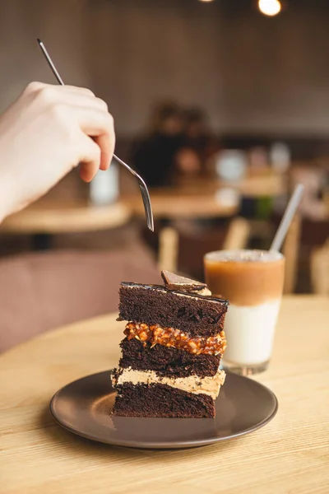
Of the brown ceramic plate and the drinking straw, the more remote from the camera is the drinking straw.
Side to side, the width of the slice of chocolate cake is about 8.5 cm.
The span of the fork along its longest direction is 19.9 cm.
